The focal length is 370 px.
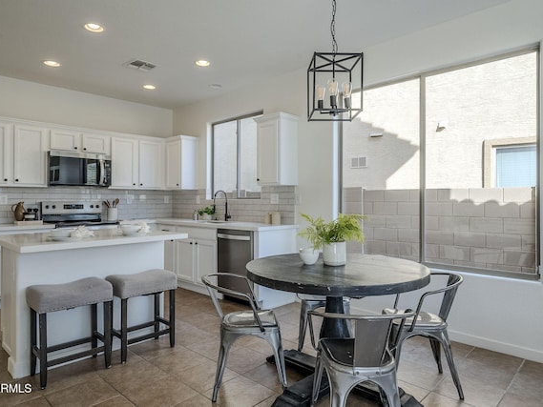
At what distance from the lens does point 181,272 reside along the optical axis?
513 cm

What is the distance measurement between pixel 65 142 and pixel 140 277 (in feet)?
9.83

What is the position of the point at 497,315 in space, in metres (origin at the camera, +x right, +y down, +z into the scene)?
(1.86, 0.92, 3.08)

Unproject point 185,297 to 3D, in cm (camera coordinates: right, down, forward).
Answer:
(-109, 120, 471)

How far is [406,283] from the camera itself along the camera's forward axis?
198 cm

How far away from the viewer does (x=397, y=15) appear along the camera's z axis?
325 cm

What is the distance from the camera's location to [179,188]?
19.2ft

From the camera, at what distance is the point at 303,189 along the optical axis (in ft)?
14.8

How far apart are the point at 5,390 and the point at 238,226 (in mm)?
2568

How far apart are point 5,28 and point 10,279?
234 cm

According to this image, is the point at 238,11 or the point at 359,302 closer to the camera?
the point at 238,11

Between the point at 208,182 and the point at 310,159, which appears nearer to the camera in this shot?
the point at 310,159

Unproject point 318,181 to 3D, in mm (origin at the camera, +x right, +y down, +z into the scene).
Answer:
(546, -256, 4361)

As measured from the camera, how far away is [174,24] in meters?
3.39

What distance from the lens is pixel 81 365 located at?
9.04 feet

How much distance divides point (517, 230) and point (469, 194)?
1.53ft

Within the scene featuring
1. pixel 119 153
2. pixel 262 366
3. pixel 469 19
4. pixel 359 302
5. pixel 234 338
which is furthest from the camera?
pixel 119 153

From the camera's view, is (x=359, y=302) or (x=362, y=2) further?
(x=359, y=302)

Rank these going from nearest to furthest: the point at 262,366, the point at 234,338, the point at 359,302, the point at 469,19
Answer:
the point at 234,338, the point at 262,366, the point at 469,19, the point at 359,302

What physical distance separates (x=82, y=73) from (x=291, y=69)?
2.59 meters

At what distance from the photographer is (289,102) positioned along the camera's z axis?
4.64 m

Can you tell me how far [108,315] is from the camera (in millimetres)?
2696

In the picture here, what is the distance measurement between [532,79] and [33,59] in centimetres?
494
